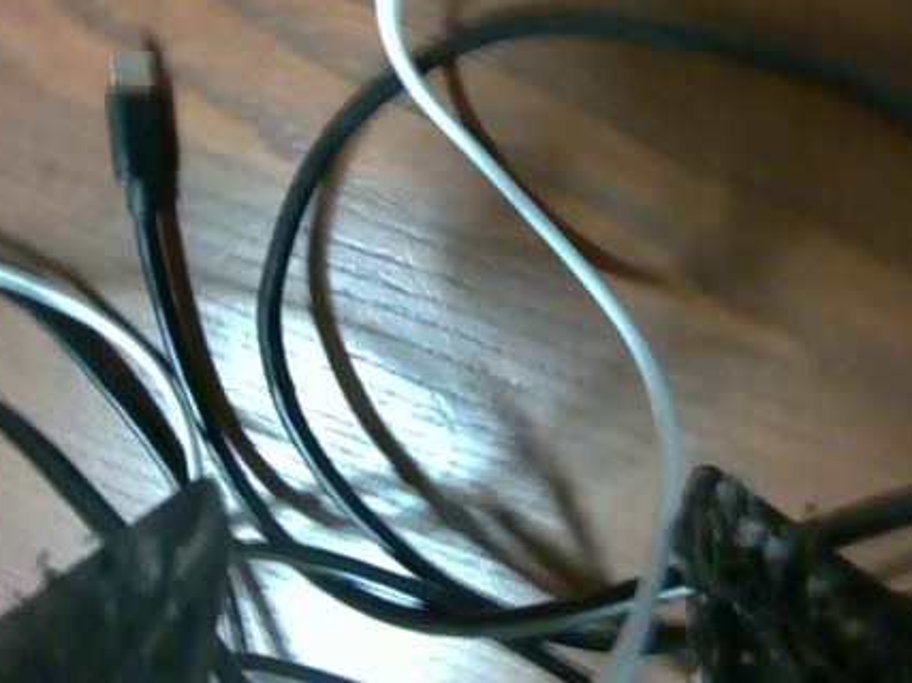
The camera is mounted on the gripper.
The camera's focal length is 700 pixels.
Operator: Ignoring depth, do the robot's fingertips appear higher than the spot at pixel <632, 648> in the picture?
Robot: Yes.
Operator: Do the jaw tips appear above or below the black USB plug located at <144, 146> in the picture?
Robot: Below.
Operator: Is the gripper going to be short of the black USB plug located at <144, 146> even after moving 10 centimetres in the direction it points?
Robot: No.
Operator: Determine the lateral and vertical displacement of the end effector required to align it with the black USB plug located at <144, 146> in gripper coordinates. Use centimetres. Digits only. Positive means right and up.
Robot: (-6.3, 4.0)
